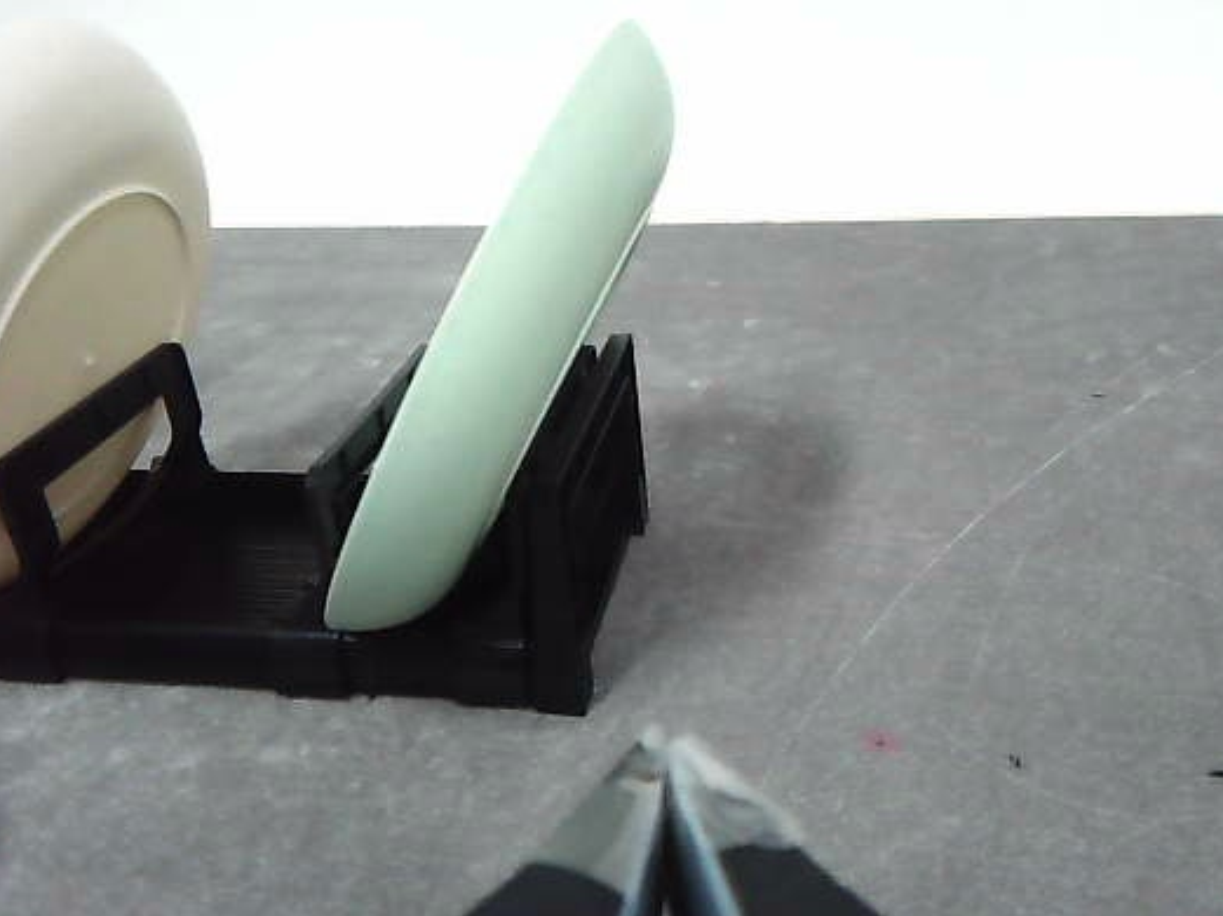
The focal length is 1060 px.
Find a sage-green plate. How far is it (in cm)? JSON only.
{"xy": [543, 268], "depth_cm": 24.0}
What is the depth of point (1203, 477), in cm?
42.0
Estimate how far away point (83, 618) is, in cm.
35.3
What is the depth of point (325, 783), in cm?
30.8
